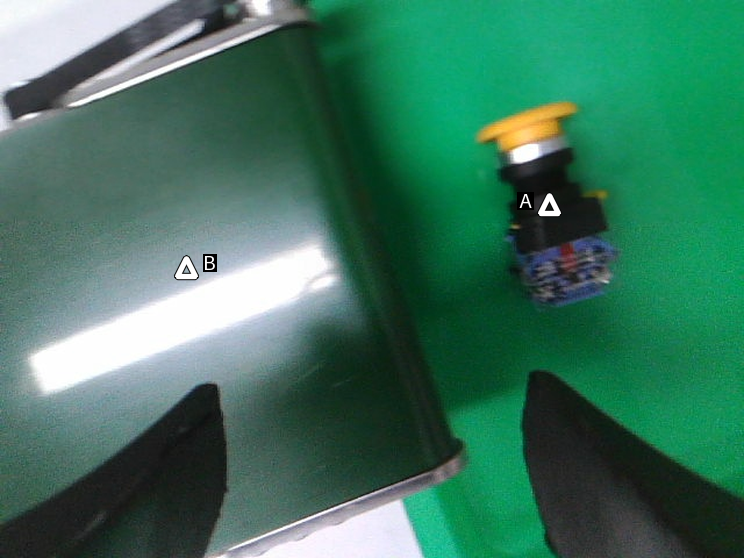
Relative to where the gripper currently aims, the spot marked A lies 6.5 centimeters to the right and 1.6 centimeters up.
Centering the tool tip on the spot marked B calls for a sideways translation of 6.3 centimeters to the left.
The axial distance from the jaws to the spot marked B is 7.7 centimeters.
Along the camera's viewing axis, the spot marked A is 22.0 centimeters out.
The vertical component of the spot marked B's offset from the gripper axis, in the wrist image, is 0.4 centimeters up.
